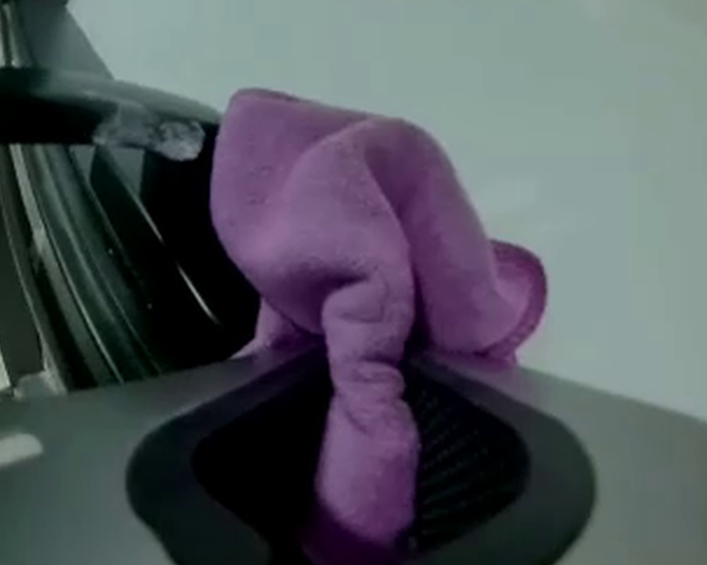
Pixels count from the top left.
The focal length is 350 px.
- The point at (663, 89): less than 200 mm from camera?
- Yes
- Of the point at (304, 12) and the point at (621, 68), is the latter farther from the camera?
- No
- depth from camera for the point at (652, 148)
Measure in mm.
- About 80 mm
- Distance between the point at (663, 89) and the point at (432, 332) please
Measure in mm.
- About 98 mm
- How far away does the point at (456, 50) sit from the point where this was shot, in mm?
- About 97 mm
